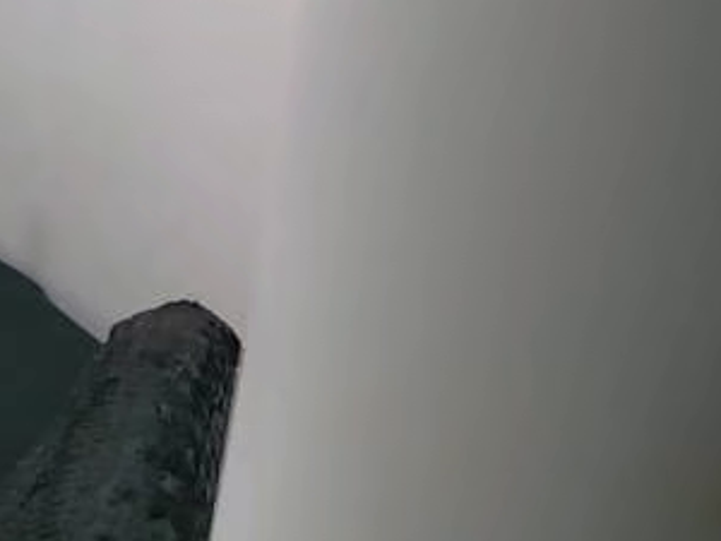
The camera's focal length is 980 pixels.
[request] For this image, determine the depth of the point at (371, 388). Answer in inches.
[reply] roughly 1.9 in
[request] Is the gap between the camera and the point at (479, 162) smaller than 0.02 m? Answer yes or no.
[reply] no
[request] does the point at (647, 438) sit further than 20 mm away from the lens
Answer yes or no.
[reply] yes
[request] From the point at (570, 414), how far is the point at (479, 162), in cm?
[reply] roughly 1.3 cm
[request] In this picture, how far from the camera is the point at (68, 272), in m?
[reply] roughly 0.811 m
